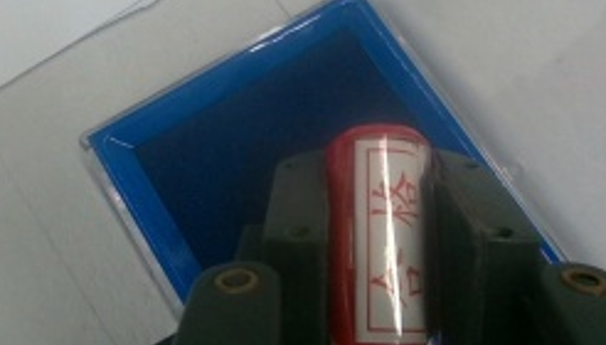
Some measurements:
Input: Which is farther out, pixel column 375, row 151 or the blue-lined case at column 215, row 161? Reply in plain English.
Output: The blue-lined case at column 215, row 161 is the more distant one.
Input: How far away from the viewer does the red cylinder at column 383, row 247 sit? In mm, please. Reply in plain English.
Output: It's roughly 87 mm from the lens.
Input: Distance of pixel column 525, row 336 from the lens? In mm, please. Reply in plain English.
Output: That's 75 mm.
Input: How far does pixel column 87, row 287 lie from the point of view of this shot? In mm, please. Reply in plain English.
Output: It's about 142 mm away.
